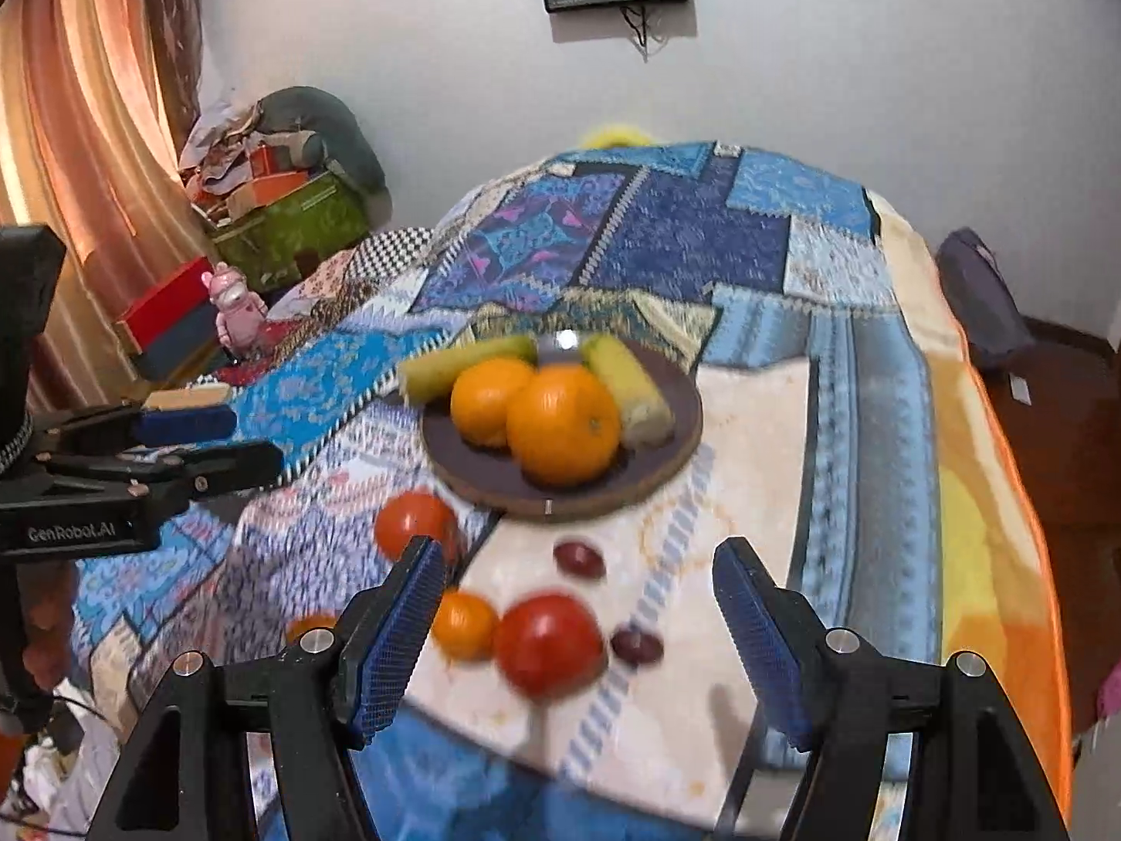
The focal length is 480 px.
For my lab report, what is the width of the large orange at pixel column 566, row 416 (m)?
0.067 m
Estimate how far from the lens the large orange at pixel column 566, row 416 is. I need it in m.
0.259 m
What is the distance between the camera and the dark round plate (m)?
0.292 m
